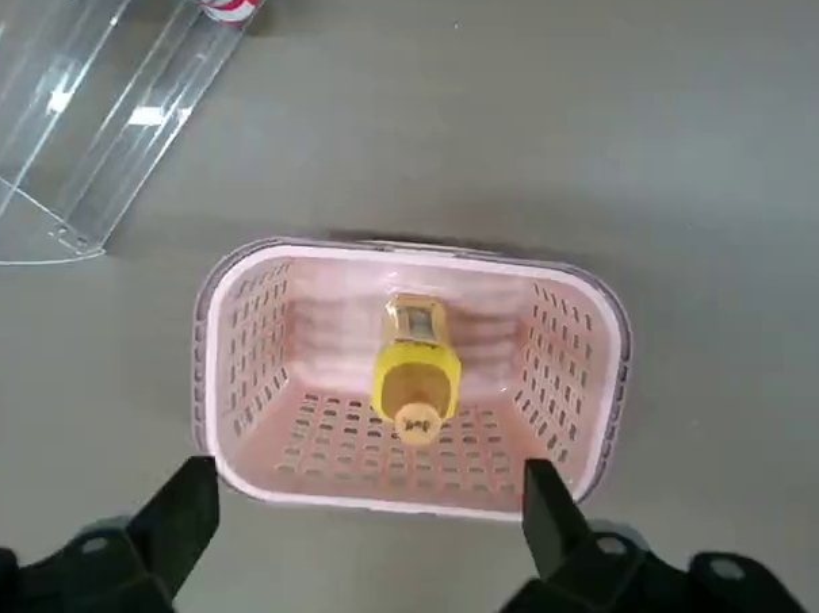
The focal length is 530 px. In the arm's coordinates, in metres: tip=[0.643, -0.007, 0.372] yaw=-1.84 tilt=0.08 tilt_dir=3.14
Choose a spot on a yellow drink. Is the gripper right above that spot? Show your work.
Yellow drink: pixel (410, 370)
Where the gripper would land: (391, 270)
Gap right in the image ~ 0.015 m
Gap up in the image ~ -0.039 m
Image right, in the arm's axes = (cos(yaw), sin(yaw)) = (cos(-1.84), sin(-1.84)) = (-0.266, -0.964)
Image up, in the arm's axes = (-sin(yaw), cos(yaw)) = (0.964, -0.266)
Move = gap right * image right + gap up * image up = 0.015 * (-0.266, -0.964) + (-0.039) * (0.964, -0.266) = (-0.042, -0.004) m
Target = tip + move = (0.643, -0.007) + (-0.042, -0.004) = (0.601, -0.011) m
Length of the move = sqrt((-0.042)**2 + (-0.004)**2) = 0.042 m
Lined up (within 0.02 m)? 0.042 >= 0.02, so no
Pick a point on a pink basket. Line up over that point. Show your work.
Pink basket: pixel (237, 370)
Where the gripper would land: (391, 270)
Gap right in the image ~ -0.119 m
Gap up in the image ~ -0.059 m
Image right, in the arm's axes = (cos(yaw), sin(yaw)) = (cos(-1.84), sin(-1.84)) = (-0.266, -0.964)
Image up, in the arm's axes = (-sin(yaw), cos(yaw)) = (0.964, -0.266)
Move = gap right * image right + gap up * image up = -0.119 * (-0.266, -0.964) + (-0.059) * (0.964, -0.266) = (-0.025, 0.130) m
Target = tip + move = (0.643, -0.007) + (-0.025, 0.130) = (0.618, 0.123) m
Length of the move = sqrt((-0.025)**2 + 0.130**2) = 0.132 m
Lined up already (within 0.02 m)? 0.132 >= 0.02, so no
